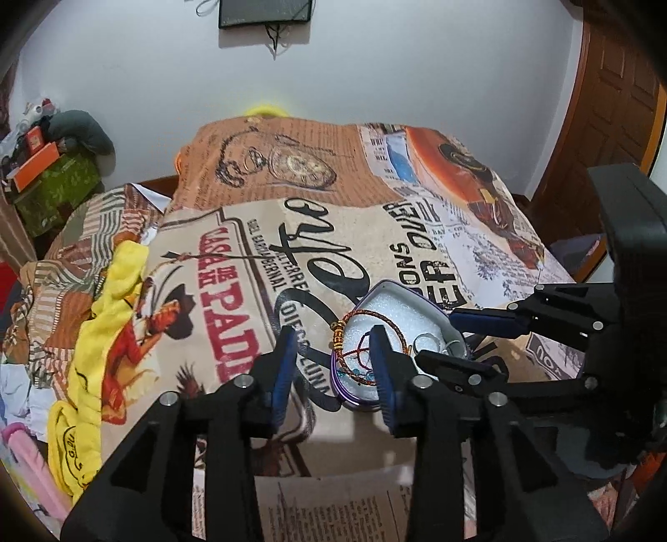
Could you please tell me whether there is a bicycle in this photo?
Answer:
No, there isn't.
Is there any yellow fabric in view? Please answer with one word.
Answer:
Yes
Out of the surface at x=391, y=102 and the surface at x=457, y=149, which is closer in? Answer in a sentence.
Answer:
Weighing the surface at x=391, y=102 against the surface at x=457, y=149 for camera distance, the nearer is the surface at x=457, y=149.
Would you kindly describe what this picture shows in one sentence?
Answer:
Black gripper fingers are in front of a bed covered with a newspaper-print cloth, where a small open container holds bracelets and rings, with other fabrics to the left and a brown door in the background.
